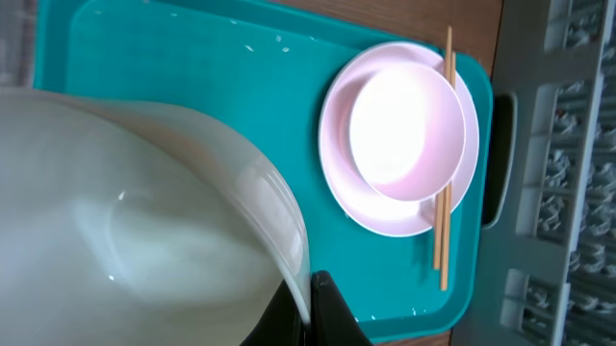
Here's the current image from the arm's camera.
Input: Determine whether point (355,205) is located at a distance greater than 9in from the camera.
Output: Yes.
Input: I'd like to know which is nearer the camera: point (293,69) or point (15,252).
Output: Point (15,252).
Input: What's the depth of point (243,98) in this frame?
Output: 10.5in.
Input: For this image, determine the depth of point (576,165).
Output: 11.1in.
